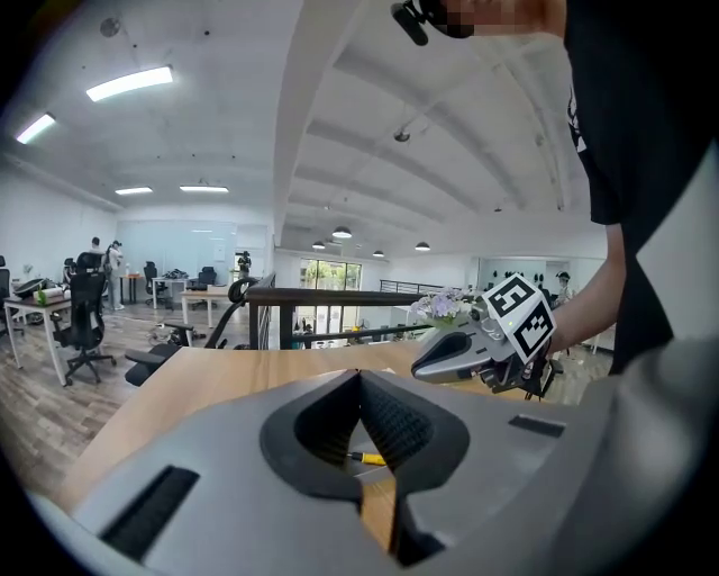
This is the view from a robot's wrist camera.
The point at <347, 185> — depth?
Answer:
About 171.4 in.
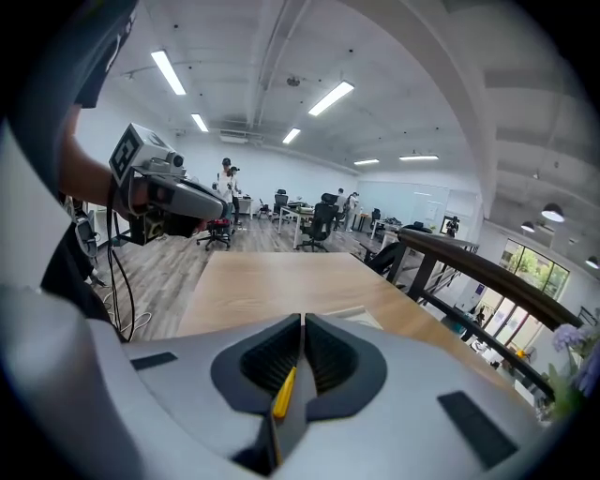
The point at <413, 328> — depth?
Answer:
About 13.6 in.
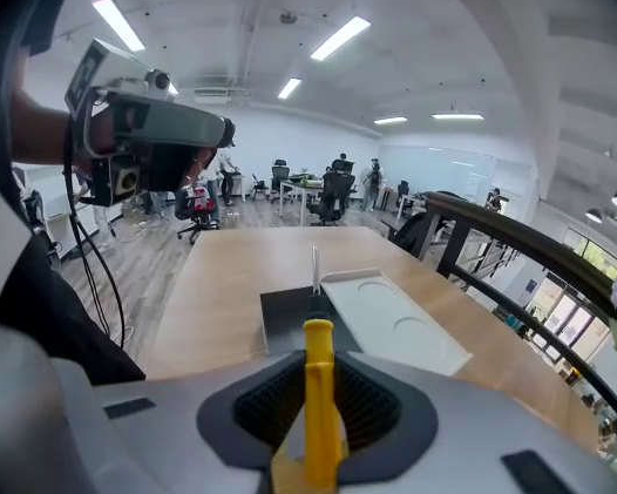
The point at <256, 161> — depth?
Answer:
About 188.6 in.
